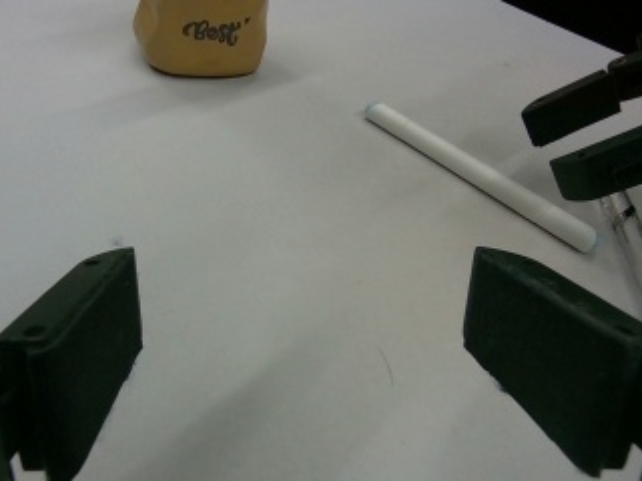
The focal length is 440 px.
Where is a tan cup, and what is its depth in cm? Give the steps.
Position in the image: (199, 35)
Edges: (137, 38), (265, 38)
Size in the image = 265 − 137 = 128 px
Physical size ≈ 7.9 cm
Distance = focal length × physical size / size in the image = 440 × 7.9 / 128 = 27.2 cm
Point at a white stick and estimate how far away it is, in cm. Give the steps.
Position in the image: (494, 185)
Edges: (368, 108), (595, 245)
Size in the image = √((595 − 368)² + (245 − 108)²) = 265 px
Physical size ≈ 14.3 cm
Distance = focal length × physical size / size in the image = 440 × 14.3 / 265 = 23.7 cm
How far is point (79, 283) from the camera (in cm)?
8.0
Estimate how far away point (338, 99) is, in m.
0.29
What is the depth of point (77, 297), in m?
0.07
